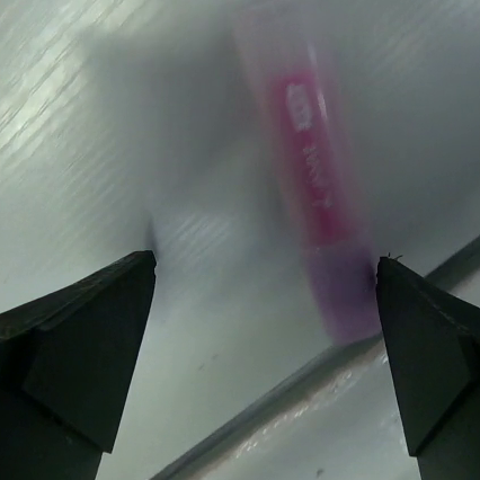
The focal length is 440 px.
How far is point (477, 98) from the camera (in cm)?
14.0
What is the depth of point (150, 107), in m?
0.128
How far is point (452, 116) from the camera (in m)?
0.142
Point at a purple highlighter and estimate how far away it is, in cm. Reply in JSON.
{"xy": [292, 85], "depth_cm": 12.4}
